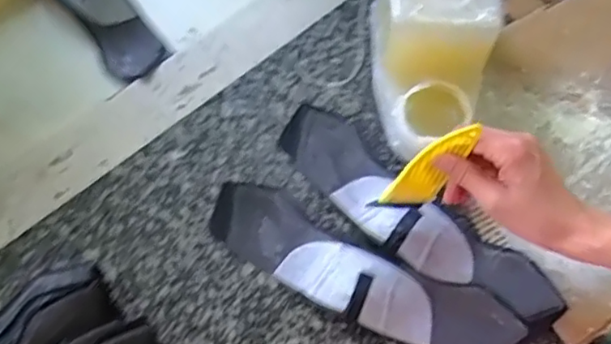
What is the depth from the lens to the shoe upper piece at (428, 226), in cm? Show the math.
Edges: (288, 122), (546, 318)
True size across the view ~ 32.2 cm
Size in pixels = sqrt((546 - 288)**2 + (318 - 122)**2) = 324 px
Focal length ~ 600 px
Distance = focal length * true size / size in pixels = 600 * 32.2 / 324 = 59.6 cm
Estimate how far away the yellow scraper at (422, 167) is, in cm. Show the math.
Edges: (369, 205), (482, 125)
True size across the view ~ 11.7 cm
Size in pixels = sqrt((482 - 369)**2 + (205 - 125)**2) = 138 px
Distance = focal length * true size / size in pixels = 600 * 11.7 / 138 = 50.9 cm
